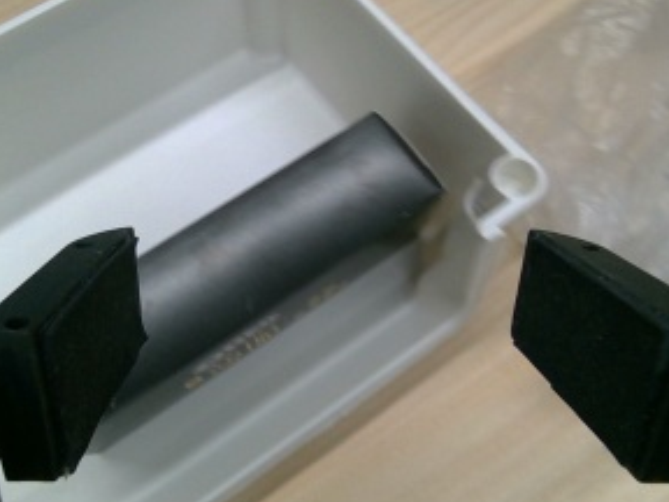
The distance between the lens and the spot at pixel 549,10 is 323 mm.
For the spot at pixel 196,17 versus the spot at pixel 68,270, the deeper object is the spot at pixel 196,17.
Of the spot at pixel 626,73 and the spot at pixel 540,259, nearest the camera position is the spot at pixel 540,259.
The distance from the camera to the spot at pixel 284,414 comes out to 220 mm.
